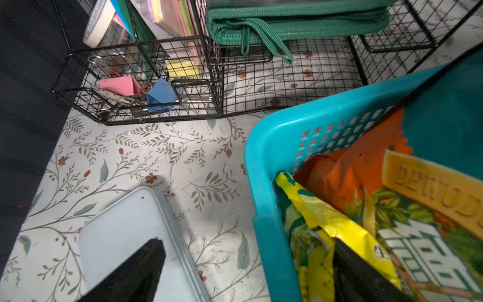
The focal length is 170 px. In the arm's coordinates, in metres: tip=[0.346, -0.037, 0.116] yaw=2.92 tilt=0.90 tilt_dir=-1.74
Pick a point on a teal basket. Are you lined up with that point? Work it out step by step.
Teal basket: at (321, 126)
Spot straight below the gripper: (247, 239)
Error right in the image ≈ 0.063 m
Error up in the image ≈ 0.078 m
Image right, in the arm's axes = (cos(yaw), sin(yaw)) = (cos(2.92), sin(2.92)) = (-0.976, 0.220)
Image up, in the arm's axes = (-sin(yaw), cos(yaw)) = (-0.220, -0.976)
Move = error right × image right + error up × image up = 0.063 × (-0.976, 0.220) + 0.078 × (-0.220, -0.976) = (-0.079, -0.062) m
Target = tip + move = (0.346, -0.037) + (-0.079, -0.062) = (0.267, -0.099) m
Length of the move = √((-0.079)² + (-0.062)²) = 0.100 m
Lined up (within 0.02 m)? 0.100 ≥ 0.02, so no
